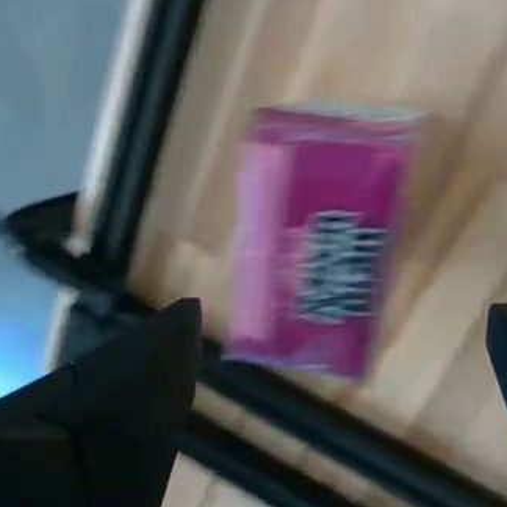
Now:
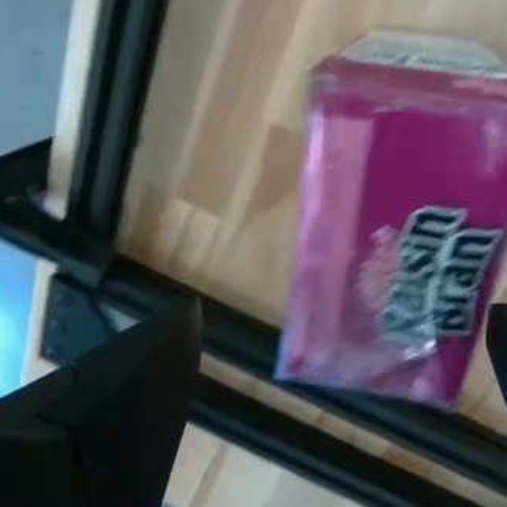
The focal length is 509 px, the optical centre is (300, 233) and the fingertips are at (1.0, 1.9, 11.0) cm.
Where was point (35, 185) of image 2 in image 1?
[62, 226]
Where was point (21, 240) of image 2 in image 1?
[47, 266]
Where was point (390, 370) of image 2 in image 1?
[309, 346]
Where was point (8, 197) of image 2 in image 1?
[39, 234]
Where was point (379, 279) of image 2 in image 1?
[296, 268]
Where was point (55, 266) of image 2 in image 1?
[74, 296]
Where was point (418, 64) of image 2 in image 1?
[332, 112]
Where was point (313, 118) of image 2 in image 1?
[249, 146]
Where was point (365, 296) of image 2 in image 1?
[286, 283]
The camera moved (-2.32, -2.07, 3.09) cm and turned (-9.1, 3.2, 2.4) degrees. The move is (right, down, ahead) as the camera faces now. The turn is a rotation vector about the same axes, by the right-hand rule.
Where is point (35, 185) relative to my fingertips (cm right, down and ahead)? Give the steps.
Same point in image 1: (62, 226)
Lens distortion: small
Corrected for the turn = (62, 226) rotated by (9.1, -3.2, -2.4) degrees = (21, 154)
Shift in y = 154 - 185 = -31 px
Pixels from centre = 154 - 233 = -79 px
Depth = (focal length * move down - pixels from centre * move ahead) / shift = (509 * (-2.07) - (-79) * 3.09) / (-31) = (-1053.63 - (-244.11)) / (-31) = -809.52 / (-31) = 26.1 cm
Right of the camera ~ -13.8 cm
Down from the camera ~ -2.5 cm
Offset = (right, down, depth) - fingertips = (-13.8, -2.5, 26.1) - (1.0, 1.9, 11.0) = (-14.8, -4.4, 15.1) cm
Would closing now pinch that exact spot? no
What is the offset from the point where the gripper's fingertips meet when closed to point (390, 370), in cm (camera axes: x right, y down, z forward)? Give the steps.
Same point in image 1: (309, 346)
Lens distortion: small
Corrected for the turn = (309, 346) rotated by (9.1, -3.2, -2.4) degrees = (284, 264)
Shift in x = 284 - 390 = -106 px
Pixels from centre = 284 - 300 = -16 px
Depth = (focal length * move right - pixels from centre * move ahead) / shift = (509 * (-2.32) - (-16) * 3.09) / (-106) = (-1180.88 - (-49.44)) / (-106) = -1131.44 / (-106) = 10.7 cm
Right of the camera = (x - centre x) * depth / focal length = (390 - 300) * 10.7 / 509 = 1.9 cm
Down from the camera = (y - centre y) * depth / focal length = (370 - 233) * 10.7 / 509 = 2.9 cm
Offset = (right, down, depth) - fingertips = (1.9, 2.9, 10.7) - (1.0, 1.9, 11.0) = (0.9, 1.0, -0.3) cm
Would closing now pinch that exact spot? yes
